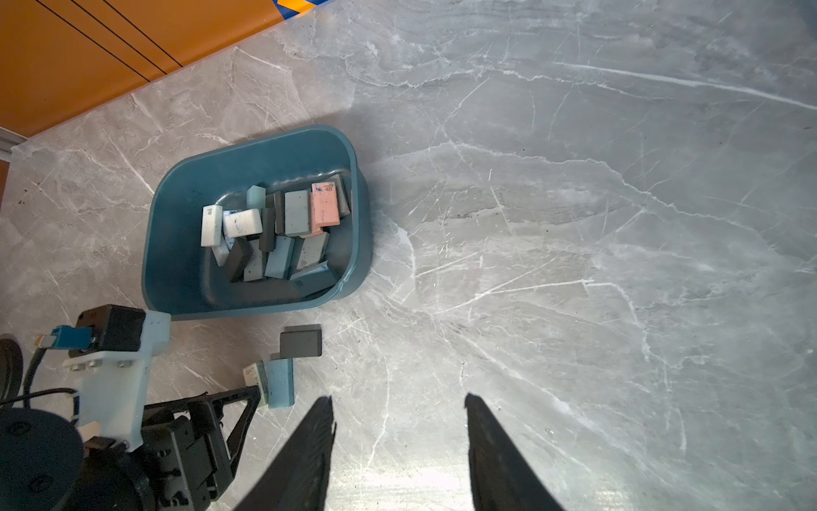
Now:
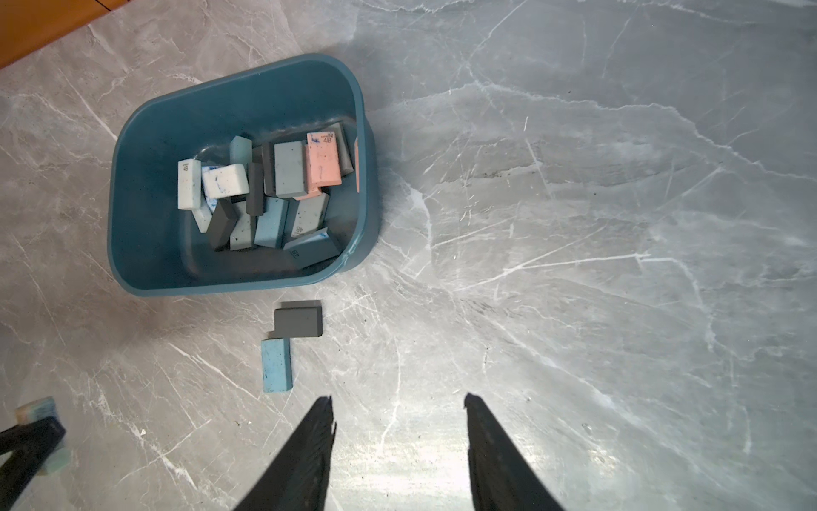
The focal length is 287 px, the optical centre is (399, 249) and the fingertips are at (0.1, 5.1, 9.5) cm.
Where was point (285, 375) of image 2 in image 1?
[288, 392]
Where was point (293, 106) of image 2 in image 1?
[301, 162]
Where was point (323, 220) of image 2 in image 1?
[324, 254]
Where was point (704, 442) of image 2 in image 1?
[648, 441]
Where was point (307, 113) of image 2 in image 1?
[312, 167]
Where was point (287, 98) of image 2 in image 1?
[296, 156]
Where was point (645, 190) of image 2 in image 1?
[587, 228]
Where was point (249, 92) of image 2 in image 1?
[265, 152]
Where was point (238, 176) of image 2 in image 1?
[253, 218]
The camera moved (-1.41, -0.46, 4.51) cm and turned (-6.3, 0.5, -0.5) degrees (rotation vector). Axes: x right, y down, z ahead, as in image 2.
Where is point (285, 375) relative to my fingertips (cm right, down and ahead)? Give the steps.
Same point in image 1: (288, 392)
Lens distortion: small, but non-square pixels can throw off triangulation
Estimated depth ≈ 25.8 cm
Right of the camera ≈ -10.3 cm
Down from the camera ≈ 10.6 cm
From the fingertips = (right, down, depth) - fingertips = (-10.3, 10.6, 25.8) - (0.1, 5.1, 9.5) = (-10.4, 5.5, 16.3) cm
Would the fingertips close on that exact spot? no
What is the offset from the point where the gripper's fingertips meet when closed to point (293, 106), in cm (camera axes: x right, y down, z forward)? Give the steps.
Same point in image 1: (301, 162)
Lens distortion: small, but non-square pixels can throw off triangulation
Estimated depth ≈ 26.4 cm
Right of the camera ≈ -9.7 cm
Down from the camera ≈ -12.3 cm
From the fingertips = (right, down, depth) - fingertips = (-9.7, -12.3, 26.4) - (0.1, 5.1, 9.5) = (-9.8, -17.4, 16.9) cm
Would the fingertips close on that exact spot? no
